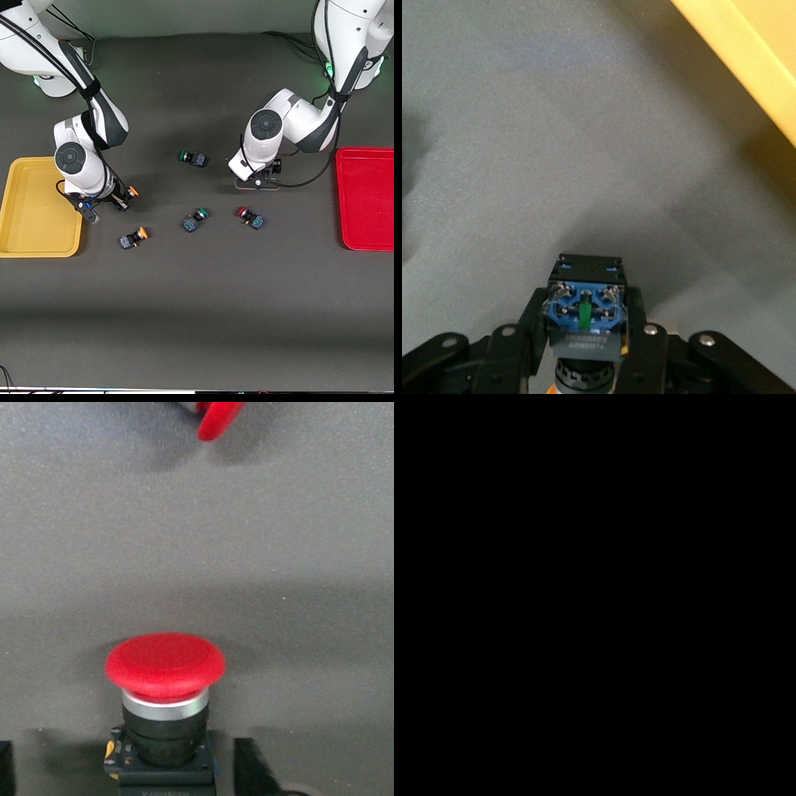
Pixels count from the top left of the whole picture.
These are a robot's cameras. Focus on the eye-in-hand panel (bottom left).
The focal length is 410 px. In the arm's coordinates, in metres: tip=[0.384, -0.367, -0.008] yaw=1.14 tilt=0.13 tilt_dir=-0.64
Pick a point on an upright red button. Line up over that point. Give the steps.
Upright red button: pixel (163, 706)
Going straight down, the gripper lands at: (125, 769)
Gap right in the image ≈ 0.016 m
Gap up in the image ≈ 0.042 m
Image right, in the arm's axes = (cos(yaw), sin(yaw)) = (cos(1.14), sin(1.14)) = (0.418, 0.909)
Image up, in the arm's axes = (-sin(yaw), cos(yaw)) = (-0.909, 0.418)
Move = gap right · image right + gap up · image up = 0.016 · (0.418, 0.909) + 0.042 · (-0.909, 0.418) = (-0.031, 0.032) m
New position = tip + move = (0.384, -0.367) + (-0.031, 0.032) = (0.353, -0.335) m
Distance to move = √((-0.031)² + 0.032²) = 0.045 m
Lined up to begin with (within 0.02 m)? 0.045 ≥ 0.02, so no
